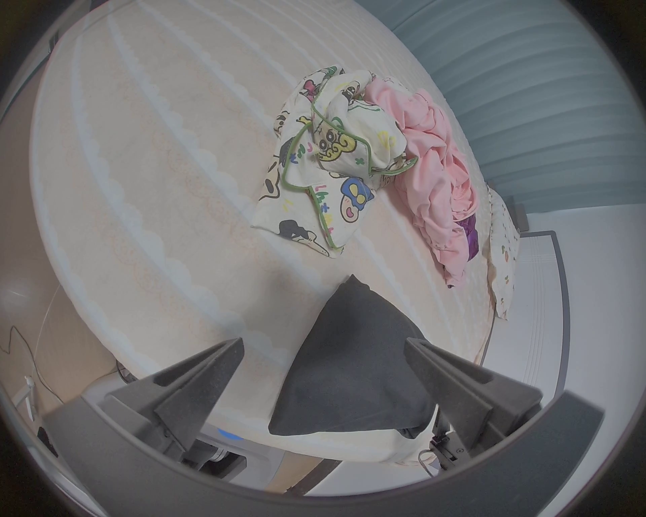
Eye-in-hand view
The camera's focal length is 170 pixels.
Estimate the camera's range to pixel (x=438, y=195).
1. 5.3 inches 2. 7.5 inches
2. 7.5 inches
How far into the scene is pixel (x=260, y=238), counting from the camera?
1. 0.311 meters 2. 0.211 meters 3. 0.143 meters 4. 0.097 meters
3. 0.143 meters
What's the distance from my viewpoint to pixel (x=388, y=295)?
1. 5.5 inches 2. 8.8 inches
2. 8.8 inches
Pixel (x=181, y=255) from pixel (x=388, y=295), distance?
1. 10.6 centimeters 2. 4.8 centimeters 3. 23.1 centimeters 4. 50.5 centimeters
3. 23.1 centimeters
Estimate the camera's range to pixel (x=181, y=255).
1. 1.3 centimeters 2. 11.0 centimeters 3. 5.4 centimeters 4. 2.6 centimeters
2. 11.0 centimeters
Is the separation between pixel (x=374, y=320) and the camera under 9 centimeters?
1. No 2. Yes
1. No
